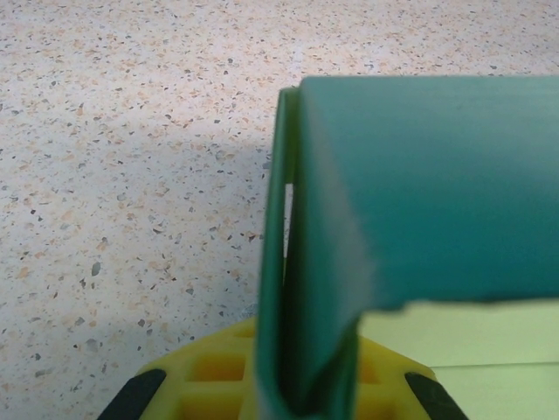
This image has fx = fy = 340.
depth margin the spot at pixel (37, 169) over the spot at pixel (493, 384): 3.9 cm
the spot at pixel (223, 315) distance from viewpoint: 12.5 cm
the spot at pixel (91, 160) distance from lens: 15.9 cm
lens-to-spot at pixel (196, 290) distance: 12.9 cm
the spot at pixel (106, 375) distance from lens: 11.2 cm
the spot at pixel (358, 24) to the spot at pixel (37, 169) dist: 21.7 cm
line length the spot at pixel (493, 384) to the spot at pixel (196, 290): 11.0 cm
